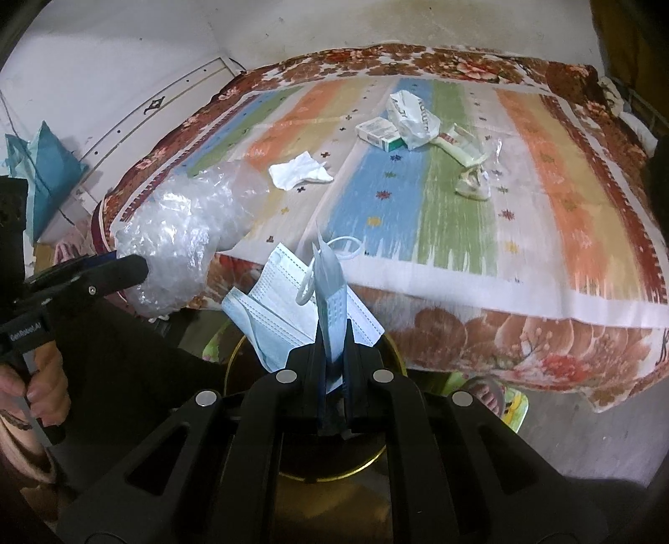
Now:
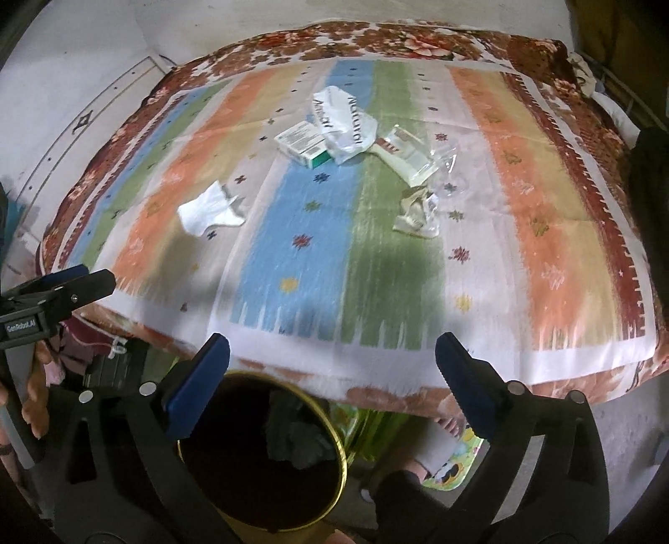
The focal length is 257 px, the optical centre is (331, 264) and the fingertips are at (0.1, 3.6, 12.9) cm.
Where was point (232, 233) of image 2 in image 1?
[321, 188]
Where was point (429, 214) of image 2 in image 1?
[482, 181]
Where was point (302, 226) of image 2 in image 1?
[382, 186]
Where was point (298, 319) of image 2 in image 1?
[381, 245]
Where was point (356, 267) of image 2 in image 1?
[427, 214]
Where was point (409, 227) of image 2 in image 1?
[468, 187]
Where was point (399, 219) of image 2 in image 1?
[460, 182]
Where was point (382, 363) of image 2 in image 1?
[451, 284]
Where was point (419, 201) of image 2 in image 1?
[474, 173]
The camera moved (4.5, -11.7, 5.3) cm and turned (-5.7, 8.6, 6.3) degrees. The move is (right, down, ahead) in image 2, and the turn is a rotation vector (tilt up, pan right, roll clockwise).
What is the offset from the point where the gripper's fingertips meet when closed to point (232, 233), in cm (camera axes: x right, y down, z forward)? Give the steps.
In image 1: (321, 188)
Lens distortion: small
With the camera's turn undone = (321, 188) rotated by (5.7, -8.6, -6.3) degrees = (271, 161)
Shift in y = 161 - 233 = -72 px
Pixels from centre = 161 - 264 = -103 px
Depth = (focal length · move down - pixels from centre · move ahead) / shift = (257 · (-11.7) - (-103) · 5.3) / (-72) = (-3006.9 - (-545.9)) / (-72) = -2461 / (-72) = 34.2 cm
Right of the camera ≈ -14.1 cm
Down from the camera ≈ -4.4 cm
Offset = (right, down, depth) - fingertips = (-14.1, -4.4, 34.2) - (0.1, 3.6, 12.9) = (-14.2, -8.0, 21.3) cm
Between the fingers? no
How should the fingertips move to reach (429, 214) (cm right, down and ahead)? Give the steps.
In image 1: (482, 181)
Lens distortion: too large to triangulate
Depth by eye ≈ 27.2 cm
Right of the camera ≈ 11.0 cm
Down from the camera ≈ -5.7 cm
Offset = (right, down, depth) - fingertips = (11.0, -5.7, 27.2) - (0.1, 3.6, 12.9) = (10.9, -9.3, 14.3) cm
Between the fingers? no
